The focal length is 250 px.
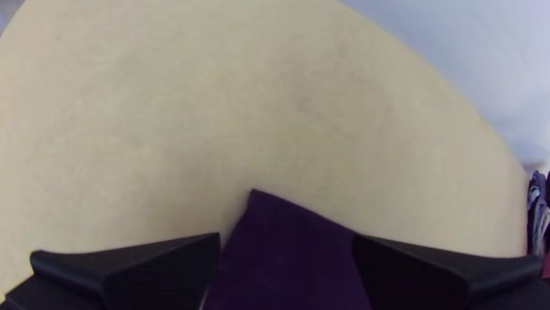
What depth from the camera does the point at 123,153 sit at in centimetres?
12.7

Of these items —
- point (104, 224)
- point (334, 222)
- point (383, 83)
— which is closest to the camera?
point (104, 224)

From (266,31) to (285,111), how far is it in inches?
2.69

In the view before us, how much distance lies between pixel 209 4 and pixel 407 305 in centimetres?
21.6

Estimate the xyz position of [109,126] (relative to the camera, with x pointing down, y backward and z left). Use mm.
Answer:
(-19, -127, 99)

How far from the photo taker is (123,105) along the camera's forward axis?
0.132 m

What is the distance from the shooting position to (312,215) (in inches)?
6.23

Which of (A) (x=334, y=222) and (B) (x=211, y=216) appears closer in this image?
(B) (x=211, y=216)

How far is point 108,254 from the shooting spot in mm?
55

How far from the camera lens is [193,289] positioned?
0.261 ft

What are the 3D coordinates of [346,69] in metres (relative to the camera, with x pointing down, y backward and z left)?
(-0.073, -0.199, -0.059)

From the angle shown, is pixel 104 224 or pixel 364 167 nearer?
pixel 104 224

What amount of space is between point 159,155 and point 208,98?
4.6 cm

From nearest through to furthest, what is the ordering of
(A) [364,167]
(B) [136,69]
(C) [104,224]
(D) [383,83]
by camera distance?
(C) [104,224] < (B) [136,69] < (A) [364,167] < (D) [383,83]

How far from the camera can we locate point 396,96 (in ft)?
0.710

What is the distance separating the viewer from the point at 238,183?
0.486 ft

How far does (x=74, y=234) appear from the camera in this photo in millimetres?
106

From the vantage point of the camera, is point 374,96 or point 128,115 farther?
point 374,96

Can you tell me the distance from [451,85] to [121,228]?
1.264 ft

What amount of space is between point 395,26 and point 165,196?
0.325 meters

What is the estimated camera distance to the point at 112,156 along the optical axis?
124 millimetres

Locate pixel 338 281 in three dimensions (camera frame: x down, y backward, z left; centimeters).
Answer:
(8.7, -15.4, -4.4)

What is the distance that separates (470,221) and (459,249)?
4.3cm
